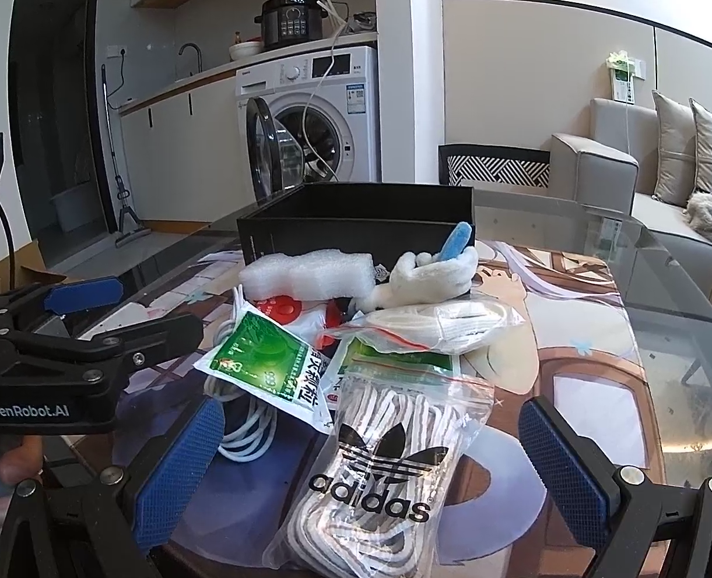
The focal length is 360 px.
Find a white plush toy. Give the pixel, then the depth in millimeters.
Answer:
(430, 270), 197 millimeters

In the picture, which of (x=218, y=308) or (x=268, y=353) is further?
(x=218, y=308)

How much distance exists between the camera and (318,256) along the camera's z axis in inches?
9.44

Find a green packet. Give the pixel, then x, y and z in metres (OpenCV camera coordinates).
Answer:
(267, 356), at (-0.043, 0.033, 0.167)

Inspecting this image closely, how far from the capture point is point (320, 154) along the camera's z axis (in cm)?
129.4

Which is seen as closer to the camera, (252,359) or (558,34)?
(252,359)

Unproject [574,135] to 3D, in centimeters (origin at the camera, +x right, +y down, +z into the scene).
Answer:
(98.1, -71.2, 129.9)

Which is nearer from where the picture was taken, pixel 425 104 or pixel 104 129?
pixel 425 104

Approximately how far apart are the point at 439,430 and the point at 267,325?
0.105 metres

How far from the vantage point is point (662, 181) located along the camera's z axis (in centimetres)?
96.7

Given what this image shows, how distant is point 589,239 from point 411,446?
0.438 metres

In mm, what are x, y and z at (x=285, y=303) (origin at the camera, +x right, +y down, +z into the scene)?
(-49, 10, 246)

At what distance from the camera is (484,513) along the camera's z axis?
0.401 feet

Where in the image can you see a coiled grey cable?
(244, 432)

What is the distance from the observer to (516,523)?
115 millimetres

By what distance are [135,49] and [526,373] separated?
2.752m

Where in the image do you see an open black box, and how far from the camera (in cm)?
(354, 222), 23.7 cm

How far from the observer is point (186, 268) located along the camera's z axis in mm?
381

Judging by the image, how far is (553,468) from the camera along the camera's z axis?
7.8 cm

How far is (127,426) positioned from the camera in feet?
0.570

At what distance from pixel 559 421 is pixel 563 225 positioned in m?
0.502
